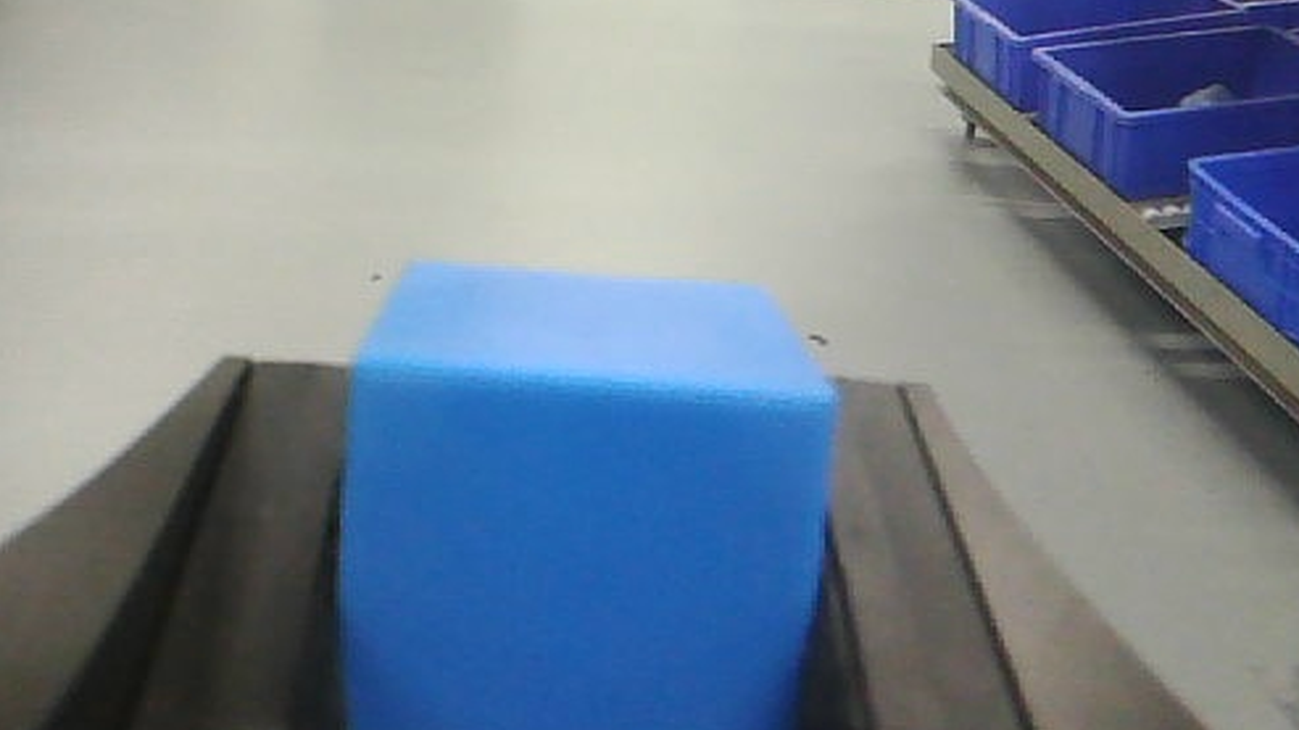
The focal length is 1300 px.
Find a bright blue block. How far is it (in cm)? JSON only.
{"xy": [583, 502], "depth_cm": 8.9}
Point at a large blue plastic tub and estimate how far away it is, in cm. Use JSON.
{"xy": [1110, 112], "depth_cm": 209.2}
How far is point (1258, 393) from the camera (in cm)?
199.7
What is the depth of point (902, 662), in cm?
8.4
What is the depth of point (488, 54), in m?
3.179
